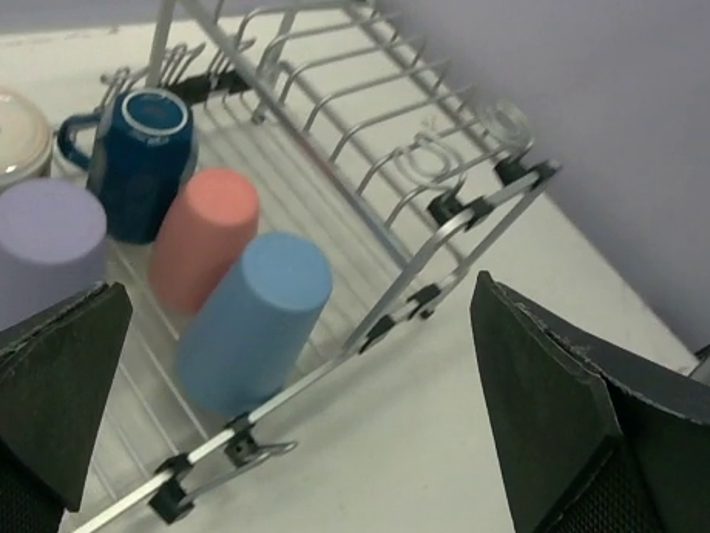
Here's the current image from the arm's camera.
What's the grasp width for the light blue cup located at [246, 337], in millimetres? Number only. 69
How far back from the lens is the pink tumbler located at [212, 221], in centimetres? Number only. 40.4
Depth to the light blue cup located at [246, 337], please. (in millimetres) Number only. 372
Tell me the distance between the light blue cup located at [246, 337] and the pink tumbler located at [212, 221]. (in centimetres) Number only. 8.3
